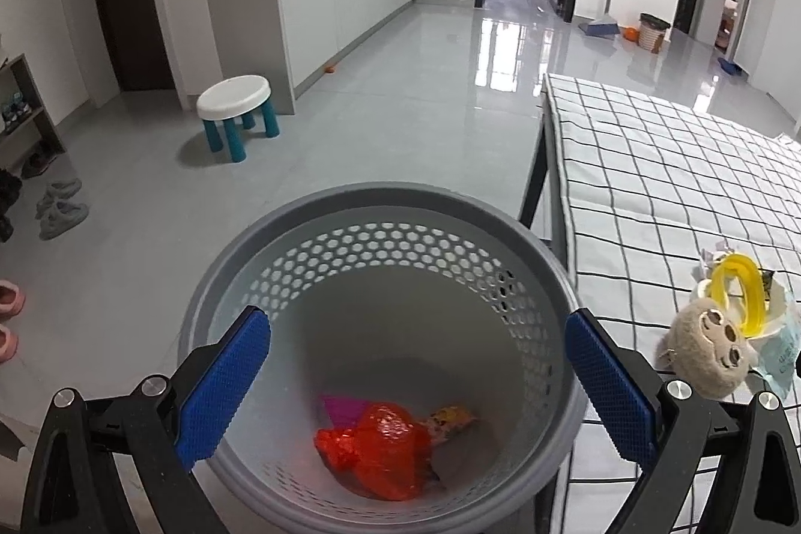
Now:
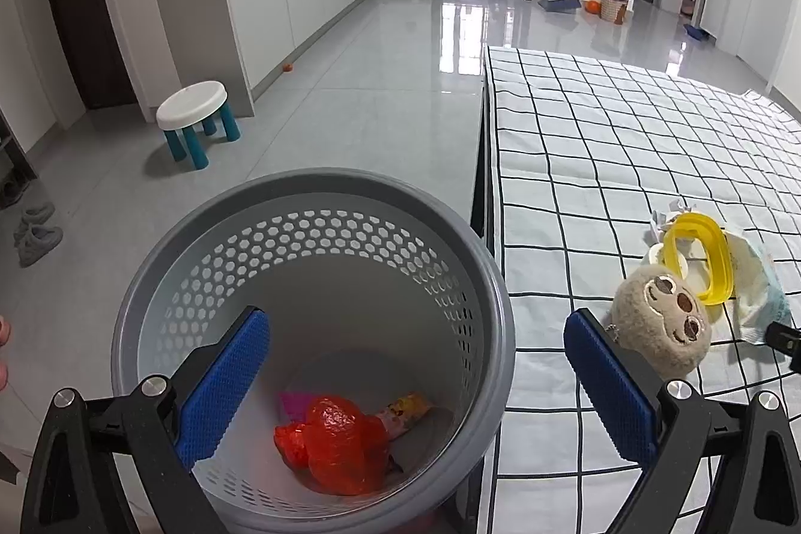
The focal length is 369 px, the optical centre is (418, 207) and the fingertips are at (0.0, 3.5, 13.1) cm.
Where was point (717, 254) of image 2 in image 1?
[753, 292]
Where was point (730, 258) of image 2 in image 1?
[763, 296]
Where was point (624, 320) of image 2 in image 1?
[681, 345]
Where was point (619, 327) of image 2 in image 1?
[677, 351]
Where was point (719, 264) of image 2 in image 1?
[754, 301]
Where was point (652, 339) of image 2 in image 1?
[705, 363]
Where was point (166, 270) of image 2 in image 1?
[236, 272]
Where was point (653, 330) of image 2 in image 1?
[706, 355]
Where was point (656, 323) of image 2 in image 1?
[708, 349]
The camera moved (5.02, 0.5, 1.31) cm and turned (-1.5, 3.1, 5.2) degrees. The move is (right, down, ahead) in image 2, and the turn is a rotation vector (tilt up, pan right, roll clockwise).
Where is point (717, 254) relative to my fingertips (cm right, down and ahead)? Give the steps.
Same point in image 1: (753, 292)
Lens distortion: too large to triangulate
Depth by eye ~ 22.1 cm
Right of the camera ~ 23.9 cm
Down from the camera ~ 3.8 cm
From the fingertips = (right, down, depth) - fingertips = (23.9, 3.8, 22.1) - (0.0, 3.5, 13.1) = (23.9, 0.3, 9.0) cm
Between the fingers? no
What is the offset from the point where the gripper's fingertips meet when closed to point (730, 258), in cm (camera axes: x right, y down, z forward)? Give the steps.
Same point in image 1: (763, 296)
Lens distortion: too large to triangulate
Depth by eye ~ 21.2 cm
Right of the camera ~ 24.7 cm
Down from the camera ~ 4.1 cm
From the fingertips = (right, down, depth) - fingertips = (24.7, 4.1, 21.2) - (0.0, 3.5, 13.1) = (24.7, 0.6, 8.1) cm
Between the fingers? no
